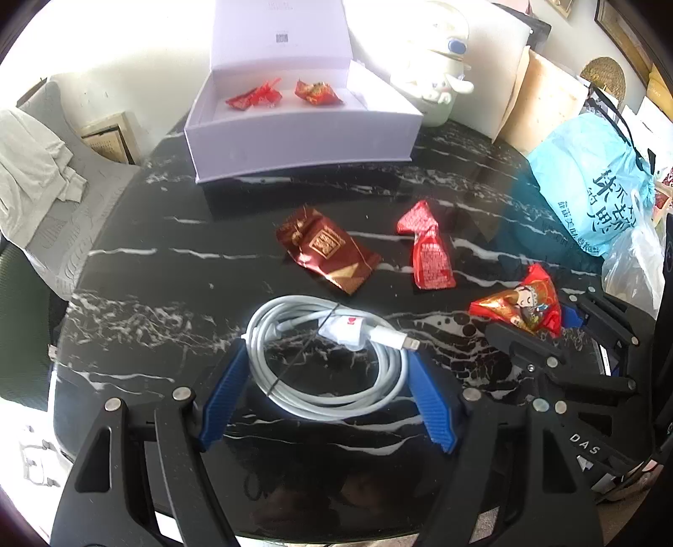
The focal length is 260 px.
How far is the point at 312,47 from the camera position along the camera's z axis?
0.293m

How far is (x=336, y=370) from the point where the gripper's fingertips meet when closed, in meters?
0.028

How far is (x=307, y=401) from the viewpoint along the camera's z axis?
0.325ft

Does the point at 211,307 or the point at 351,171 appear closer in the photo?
the point at 211,307

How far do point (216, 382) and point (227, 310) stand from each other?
82 mm

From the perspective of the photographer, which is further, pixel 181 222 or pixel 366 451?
pixel 181 222

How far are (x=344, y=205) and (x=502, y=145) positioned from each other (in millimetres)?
358

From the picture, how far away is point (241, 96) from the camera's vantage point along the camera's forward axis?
0.967 feet

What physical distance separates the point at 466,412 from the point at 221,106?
418 mm

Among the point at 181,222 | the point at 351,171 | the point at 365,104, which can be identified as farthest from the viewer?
the point at 365,104

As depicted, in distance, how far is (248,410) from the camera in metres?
0.126

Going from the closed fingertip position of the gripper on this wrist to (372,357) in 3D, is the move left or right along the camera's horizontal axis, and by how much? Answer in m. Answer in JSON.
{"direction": "right", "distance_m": 0.027}

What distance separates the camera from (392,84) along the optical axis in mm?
279

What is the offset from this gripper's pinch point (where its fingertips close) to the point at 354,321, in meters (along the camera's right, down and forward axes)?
(0.012, -0.012, -0.018)

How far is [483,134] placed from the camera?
1.089 ft

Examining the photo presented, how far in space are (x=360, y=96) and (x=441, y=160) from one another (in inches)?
6.43

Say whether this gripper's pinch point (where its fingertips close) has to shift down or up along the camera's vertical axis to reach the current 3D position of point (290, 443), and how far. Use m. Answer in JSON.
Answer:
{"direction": "down", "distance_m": 0.061}

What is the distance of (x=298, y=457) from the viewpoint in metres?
0.115

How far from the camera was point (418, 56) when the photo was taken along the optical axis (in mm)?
222

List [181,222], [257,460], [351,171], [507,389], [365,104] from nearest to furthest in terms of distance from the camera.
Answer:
[257,460] < [507,389] < [181,222] < [351,171] < [365,104]

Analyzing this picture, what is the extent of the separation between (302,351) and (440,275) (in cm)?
11.2

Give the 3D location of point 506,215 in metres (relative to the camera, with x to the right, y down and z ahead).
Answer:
(0.200, -0.062, 0.235)

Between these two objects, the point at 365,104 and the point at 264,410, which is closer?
the point at 264,410

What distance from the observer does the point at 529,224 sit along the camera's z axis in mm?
235

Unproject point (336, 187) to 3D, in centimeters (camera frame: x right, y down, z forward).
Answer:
(0.7, -7.4, 22.2)

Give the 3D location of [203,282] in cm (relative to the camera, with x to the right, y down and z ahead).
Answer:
(-8.6, 0.9, 16.4)

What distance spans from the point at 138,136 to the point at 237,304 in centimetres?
88.5
